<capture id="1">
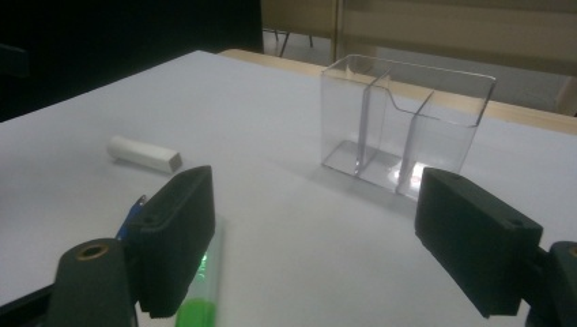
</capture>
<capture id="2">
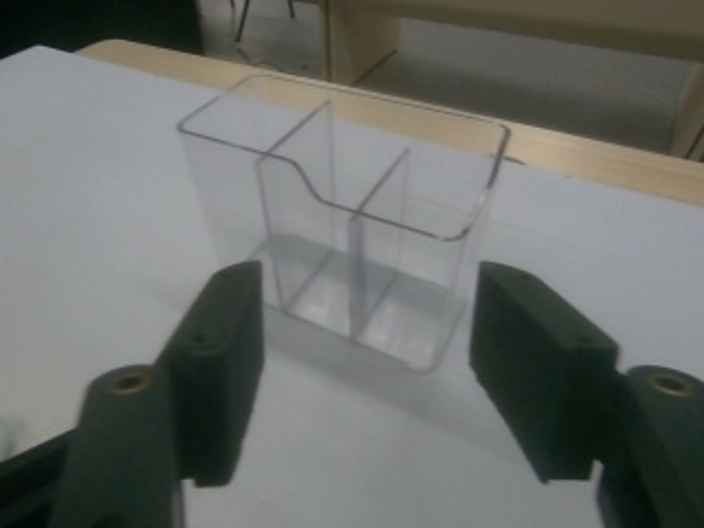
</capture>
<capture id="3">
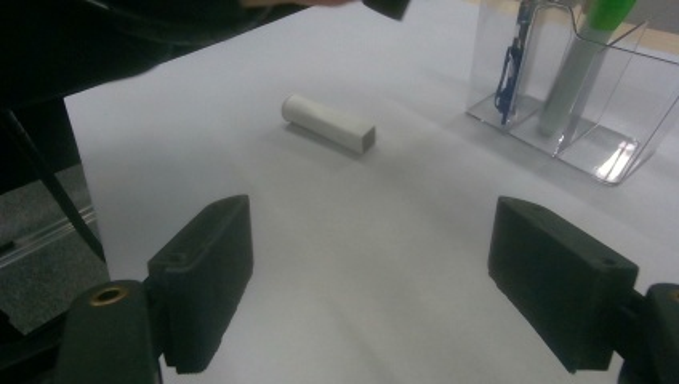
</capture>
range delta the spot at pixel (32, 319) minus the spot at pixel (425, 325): 0.81m
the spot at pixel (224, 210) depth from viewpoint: 0.09m
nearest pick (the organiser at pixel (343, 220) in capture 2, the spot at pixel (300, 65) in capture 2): the organiser at pixel (343, 220) in capture 2
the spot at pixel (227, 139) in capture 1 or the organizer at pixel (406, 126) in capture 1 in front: the organizer at pixel (406, 126) in capture 1
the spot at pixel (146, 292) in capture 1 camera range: 0.07m
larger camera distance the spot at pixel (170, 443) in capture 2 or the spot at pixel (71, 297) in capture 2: the spot at pixel (71, 297) in capture 2
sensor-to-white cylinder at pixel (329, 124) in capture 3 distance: 0.29m
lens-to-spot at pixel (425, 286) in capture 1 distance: 0.21m
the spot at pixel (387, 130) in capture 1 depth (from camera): 0.25m
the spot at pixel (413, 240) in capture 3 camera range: 0.22m
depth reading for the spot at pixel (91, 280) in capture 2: 0.28m
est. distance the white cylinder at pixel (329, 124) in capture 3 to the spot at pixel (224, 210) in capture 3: 0.21m
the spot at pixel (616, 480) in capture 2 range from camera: 0.07m
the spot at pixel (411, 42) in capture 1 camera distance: 1.58m
